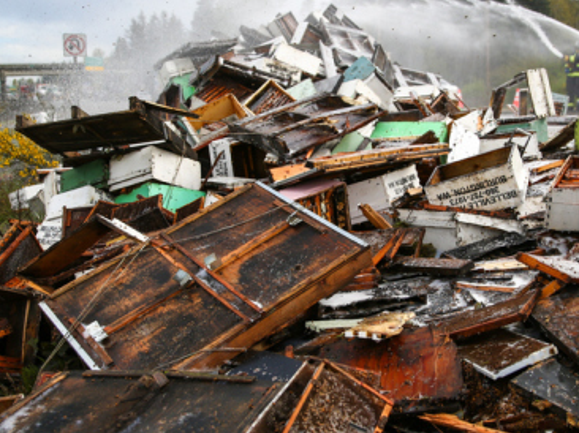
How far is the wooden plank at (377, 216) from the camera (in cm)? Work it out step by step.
Edges: (360, 204), (387, 229)
Actual size ~ 36.3 cm
Apparent size = sqrt((387 - 360)**2 + (229 - 204)**2) = 37 px
Focal length ~ 550 px
Depth = focal length * actual size / apparent size = 550 * 36.3 / 37 = 539.6 cm
